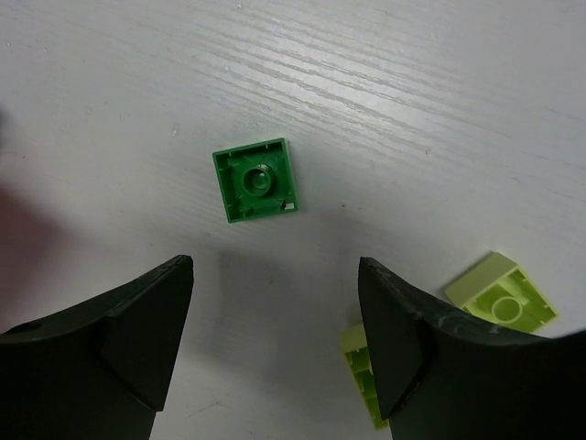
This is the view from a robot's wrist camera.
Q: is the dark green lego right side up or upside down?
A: upside down
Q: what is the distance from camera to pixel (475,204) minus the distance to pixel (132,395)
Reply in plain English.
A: Relative to pixel (132,395), pixel (475,204) is further back by 3.1 in.
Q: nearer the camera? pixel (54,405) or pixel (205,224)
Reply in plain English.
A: Between pixel (54,405) and pixel (205,224), the one more in the foreground is pixel (54,405).
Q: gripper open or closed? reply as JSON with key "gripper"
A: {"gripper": "open"}
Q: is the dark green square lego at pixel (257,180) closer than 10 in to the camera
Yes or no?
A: Yes
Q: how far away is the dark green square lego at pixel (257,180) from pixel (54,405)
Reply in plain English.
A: Measured in 3D, the distance from pixel (54,405) to the dark green square lego at pixel (257,180) is 4.5 in.
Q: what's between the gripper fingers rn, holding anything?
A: The gripper isn't holding anything.
